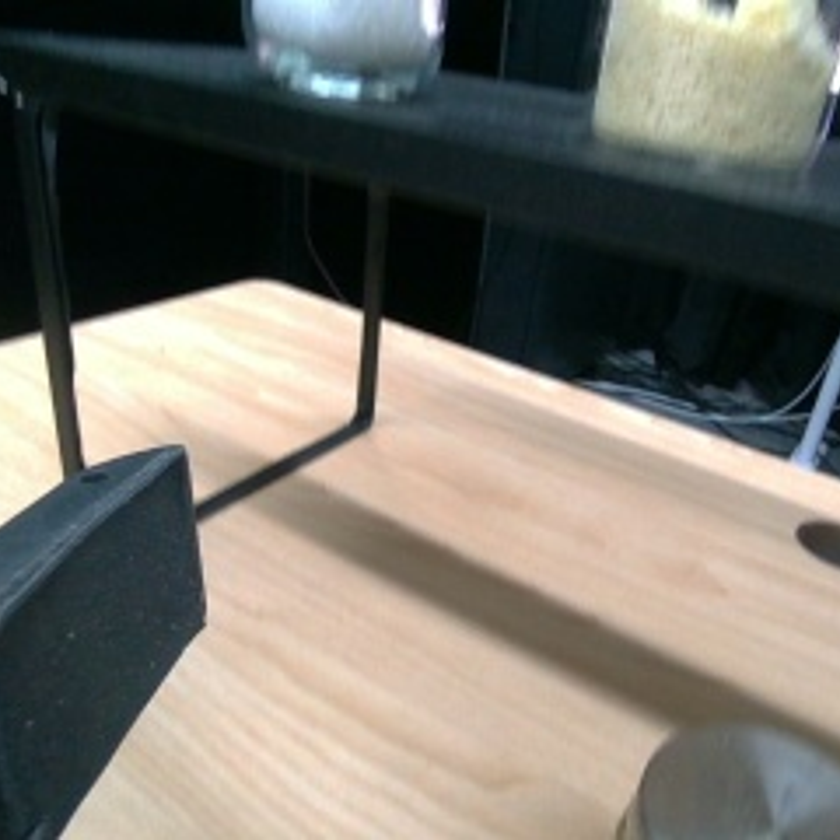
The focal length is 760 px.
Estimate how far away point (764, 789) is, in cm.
15.5
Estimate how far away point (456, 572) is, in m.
0.374
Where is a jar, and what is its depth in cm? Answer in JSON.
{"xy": [341, 47], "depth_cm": 21.0}
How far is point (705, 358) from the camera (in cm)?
214.6
